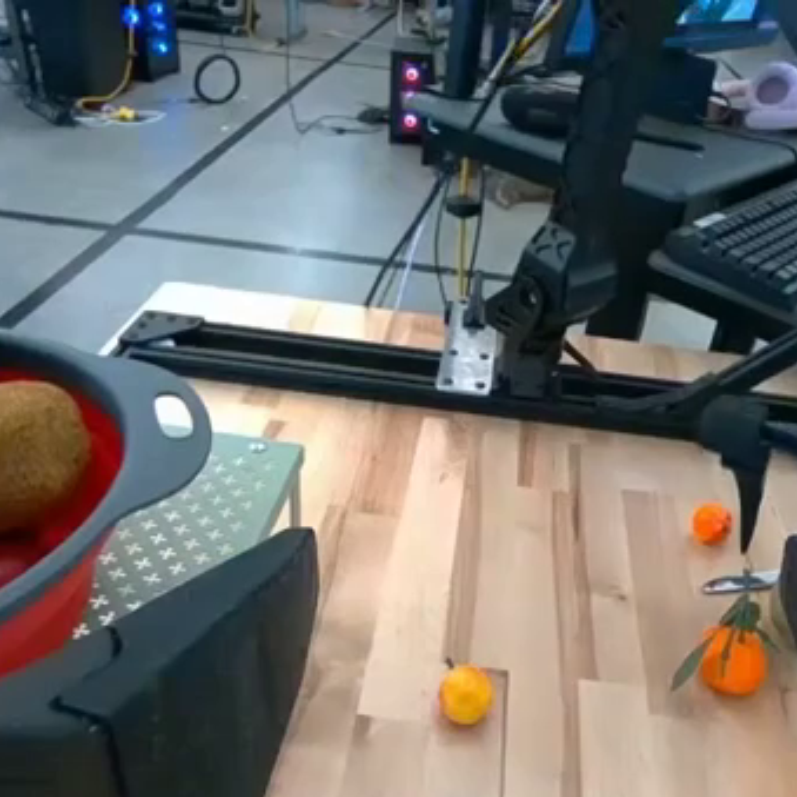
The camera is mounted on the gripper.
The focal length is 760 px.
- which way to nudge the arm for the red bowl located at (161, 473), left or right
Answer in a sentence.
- For alignment with the red bowl located at (161, 473), the direction of travel is left.
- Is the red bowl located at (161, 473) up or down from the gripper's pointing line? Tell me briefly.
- Move the gripper down.
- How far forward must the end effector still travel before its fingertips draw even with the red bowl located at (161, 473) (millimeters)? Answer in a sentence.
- Along the tool axis, the red bowl located at (161, 473) sits beyond the tool tip by 151 millimetres.
